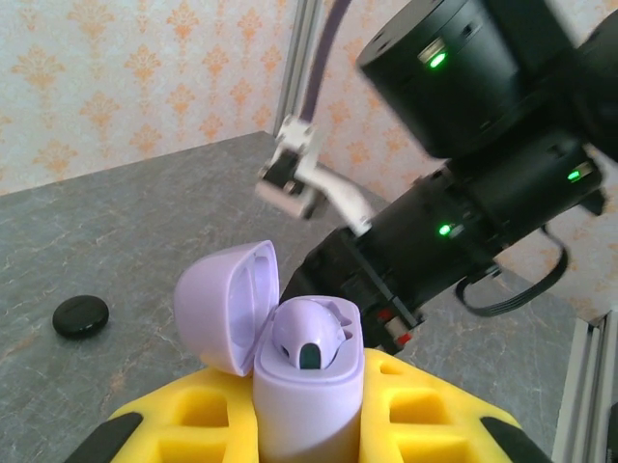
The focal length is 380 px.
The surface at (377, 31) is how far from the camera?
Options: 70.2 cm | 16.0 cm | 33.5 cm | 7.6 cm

70.2 cm

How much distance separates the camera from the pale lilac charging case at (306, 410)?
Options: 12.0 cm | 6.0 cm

6.0 cm

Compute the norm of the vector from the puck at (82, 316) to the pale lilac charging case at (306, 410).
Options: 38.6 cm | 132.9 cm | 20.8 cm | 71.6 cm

38.6 cm

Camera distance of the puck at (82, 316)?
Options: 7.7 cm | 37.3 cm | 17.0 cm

37.3 cm

